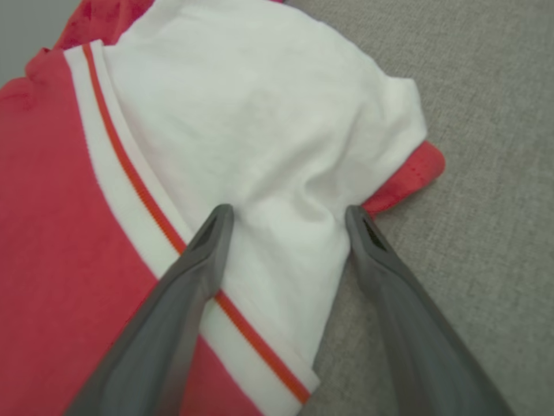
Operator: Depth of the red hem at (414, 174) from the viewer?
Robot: about 9.3 cm
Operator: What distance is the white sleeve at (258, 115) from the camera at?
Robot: about 10.0 cm
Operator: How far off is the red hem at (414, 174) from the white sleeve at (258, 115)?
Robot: about 5.7 cm
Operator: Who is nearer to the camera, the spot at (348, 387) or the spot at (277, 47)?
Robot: the spot at (348, 387)
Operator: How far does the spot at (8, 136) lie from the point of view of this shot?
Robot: about 11.4 cm
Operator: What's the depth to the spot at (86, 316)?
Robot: about 8.7 cm
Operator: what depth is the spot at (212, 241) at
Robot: about 8.6 cm
